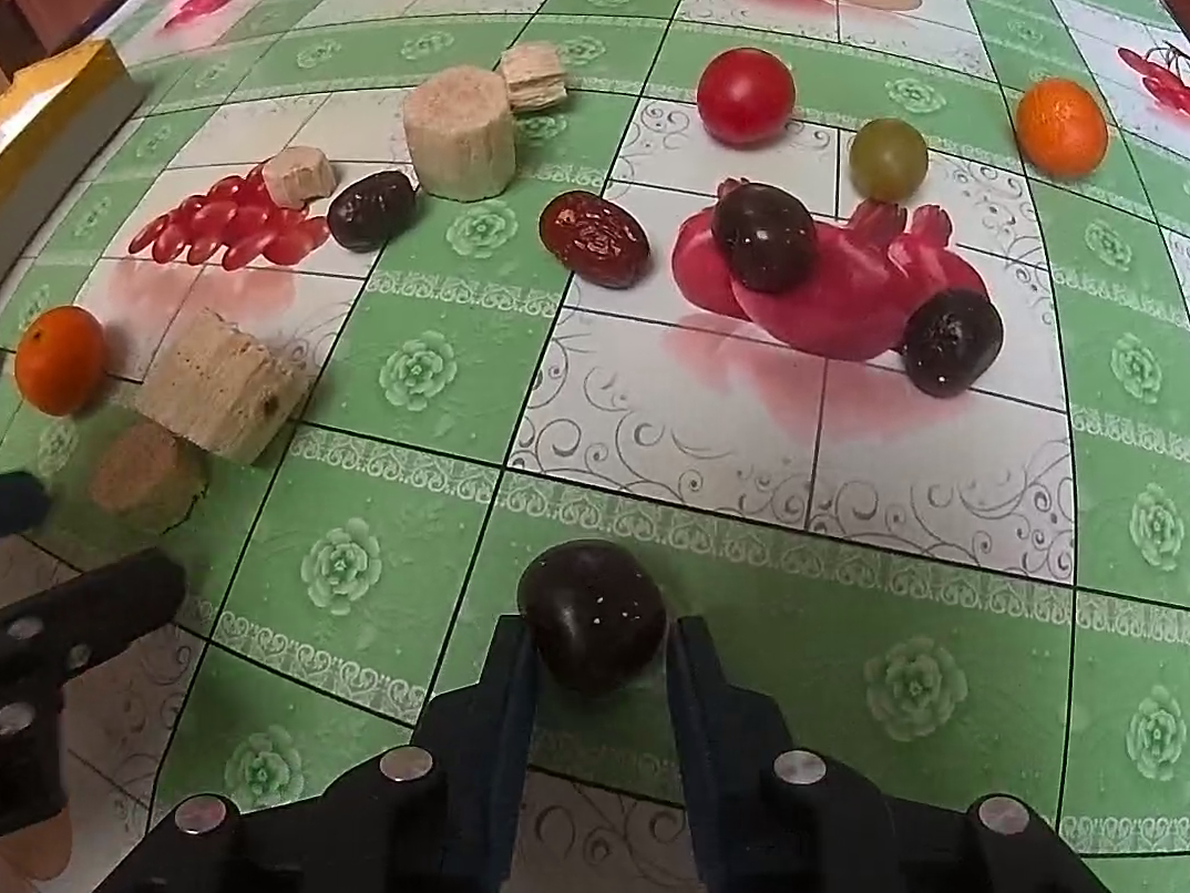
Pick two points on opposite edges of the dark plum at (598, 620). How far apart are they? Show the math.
True size ≈ 2.8 cm
Opposite edges: (560, 544), (629, 682)
Size in pixels = √((629 - 560)² + (682 - 544)²) = 154 px
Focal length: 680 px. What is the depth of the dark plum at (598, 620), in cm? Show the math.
Depth = focal length × true size / size in pixels = 680 × 2.8 / 154 = 12.4 cm
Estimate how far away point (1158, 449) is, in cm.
13.6
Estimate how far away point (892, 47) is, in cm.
21.7
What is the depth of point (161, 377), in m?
0.14
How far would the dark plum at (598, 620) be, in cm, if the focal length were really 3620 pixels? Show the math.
Depth = focal length × true size / size in pixels = 3620 × 2.8 / 154 = 65.8 cm
